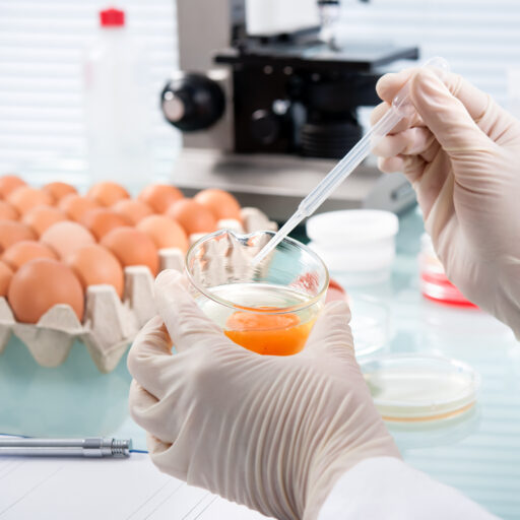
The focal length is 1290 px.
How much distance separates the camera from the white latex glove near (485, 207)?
I'd say 72.4 cm.

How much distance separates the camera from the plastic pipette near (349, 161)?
I'd say 70.2 cm.

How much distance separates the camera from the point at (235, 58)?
I'd say 104.8 cm.

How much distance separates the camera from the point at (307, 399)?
I'd say 57.8 cm.

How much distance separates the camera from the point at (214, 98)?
I'd say 106.8 cm.

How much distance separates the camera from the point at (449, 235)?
I'd say 76.1 cm.

